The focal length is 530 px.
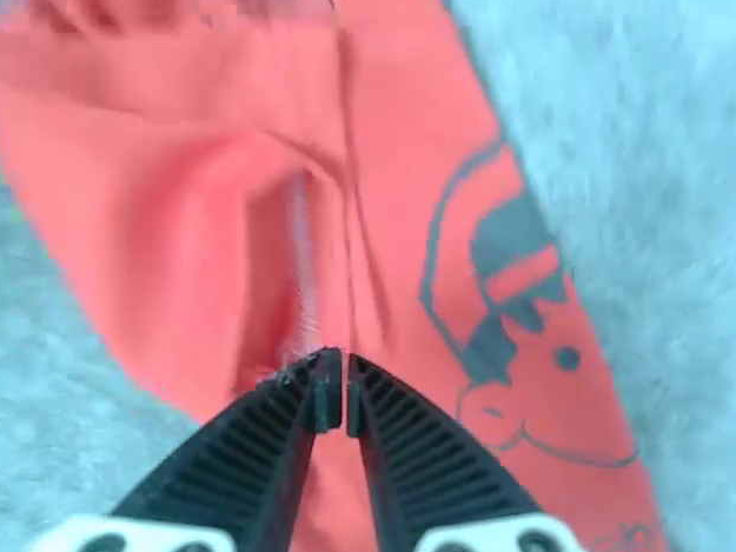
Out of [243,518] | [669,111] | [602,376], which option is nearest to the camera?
[243,518]

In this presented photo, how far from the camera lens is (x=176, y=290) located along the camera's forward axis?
167 millimetres

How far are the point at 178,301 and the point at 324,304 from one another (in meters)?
0.05

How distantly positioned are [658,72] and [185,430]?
20.3cm

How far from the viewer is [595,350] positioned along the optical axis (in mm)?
199

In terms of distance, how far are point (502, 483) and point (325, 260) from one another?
101mm

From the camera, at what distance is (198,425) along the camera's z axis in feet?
0.63

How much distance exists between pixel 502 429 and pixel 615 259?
0.249 feet

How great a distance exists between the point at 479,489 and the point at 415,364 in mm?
103

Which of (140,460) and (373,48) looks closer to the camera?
(373,48)

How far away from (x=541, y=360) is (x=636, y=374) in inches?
1.60

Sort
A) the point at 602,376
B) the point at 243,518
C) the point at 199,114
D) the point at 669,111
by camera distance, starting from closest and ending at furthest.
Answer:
1. the point at 243,518
2. the point at 199,114
3. the point at 669,111
4. the point at 602,376

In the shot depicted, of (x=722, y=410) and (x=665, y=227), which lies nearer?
(x=665, y=227)

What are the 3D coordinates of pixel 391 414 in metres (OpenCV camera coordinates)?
(0.005, 0.028, 0.107)

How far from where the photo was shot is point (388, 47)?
16.4 centimetres

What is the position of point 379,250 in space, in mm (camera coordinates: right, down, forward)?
(4, -9, 180)

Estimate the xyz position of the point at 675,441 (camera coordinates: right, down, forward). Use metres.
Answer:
(0.126, 0.068, 0.215)

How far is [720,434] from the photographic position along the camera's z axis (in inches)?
8.53

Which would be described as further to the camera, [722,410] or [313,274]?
[722,410]

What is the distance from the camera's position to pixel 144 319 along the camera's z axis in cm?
16.7

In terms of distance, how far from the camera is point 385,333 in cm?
18.2

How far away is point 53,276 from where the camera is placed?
0.574ft

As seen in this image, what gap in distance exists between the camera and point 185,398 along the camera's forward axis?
0.17 metres
